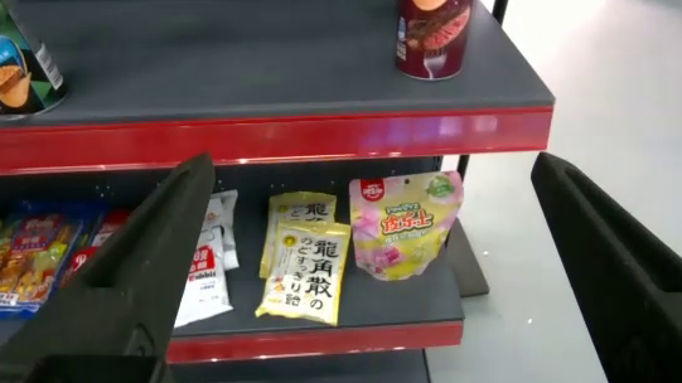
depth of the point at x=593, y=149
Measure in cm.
185.0
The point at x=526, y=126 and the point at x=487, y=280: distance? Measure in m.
1.128
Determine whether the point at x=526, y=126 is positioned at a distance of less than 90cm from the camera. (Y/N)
Y
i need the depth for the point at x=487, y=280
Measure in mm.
1394
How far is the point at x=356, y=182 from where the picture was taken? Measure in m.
0.692
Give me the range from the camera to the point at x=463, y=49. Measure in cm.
37.9
